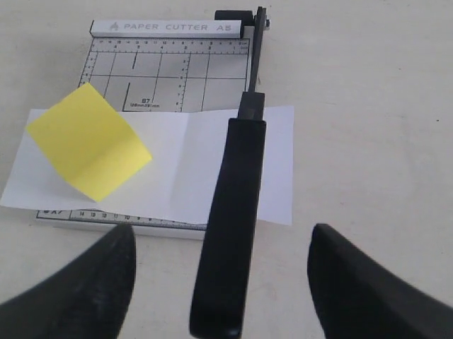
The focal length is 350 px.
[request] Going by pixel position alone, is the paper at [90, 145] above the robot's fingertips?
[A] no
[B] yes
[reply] B
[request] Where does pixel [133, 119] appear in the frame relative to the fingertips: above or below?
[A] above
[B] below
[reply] A
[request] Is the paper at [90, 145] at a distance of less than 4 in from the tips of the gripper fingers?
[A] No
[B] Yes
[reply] A
